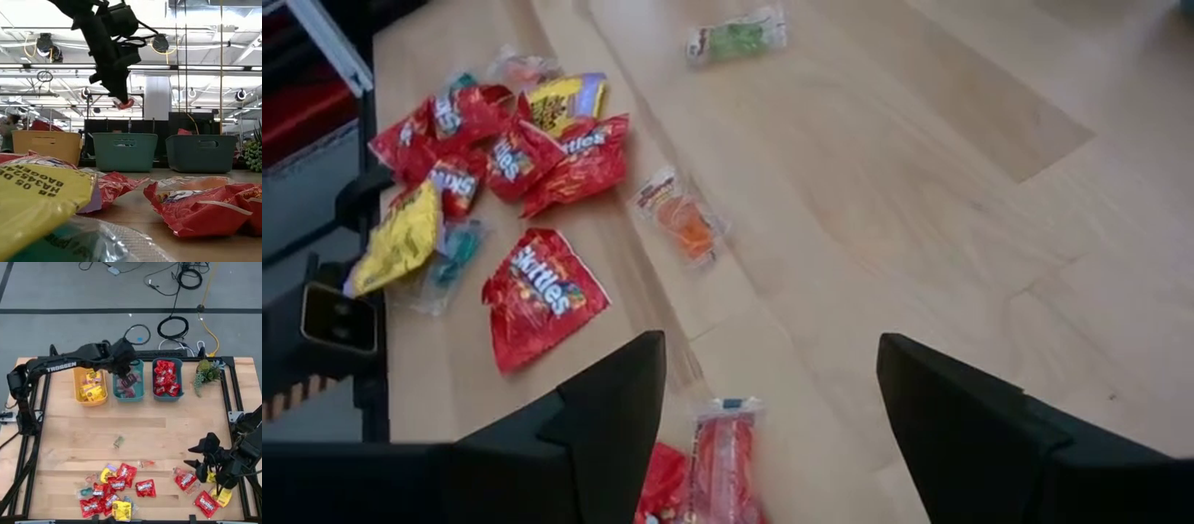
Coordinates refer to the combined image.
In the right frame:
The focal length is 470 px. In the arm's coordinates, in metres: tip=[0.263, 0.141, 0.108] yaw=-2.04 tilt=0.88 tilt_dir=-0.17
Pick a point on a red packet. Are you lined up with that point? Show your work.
Red packet: at (721, 452)
Spot straight below the gripper: (841, 420)
Offset right in the image ≈ -0.052 m
Offset up in the image ≈ -0.013 m
Image right, in the arm's axes = (cos(yaw), sin(yaw)) = (cos(-2.04), sin(-2.04)) = (-0.452, -0.892)
Image up, in the arm's axes = (-sin(yaw), cos(yaw)) = (0.892, -0.452)
Move = offset right · image right + offset up · image up = -0.052 · (-0.452, -0.892) + (-0.013) · (0.892, -0.452) = (0.012, 0.052) m
New position = tip + move = (0.263, 0.141) + (0.012, 0.052) = (0.275, 0.193) m
Length of the move = √(0.012² + 0.052²) = 0.053 m
Lined up (within 0.02 m)? 0.053 ≥ 0.02, so no
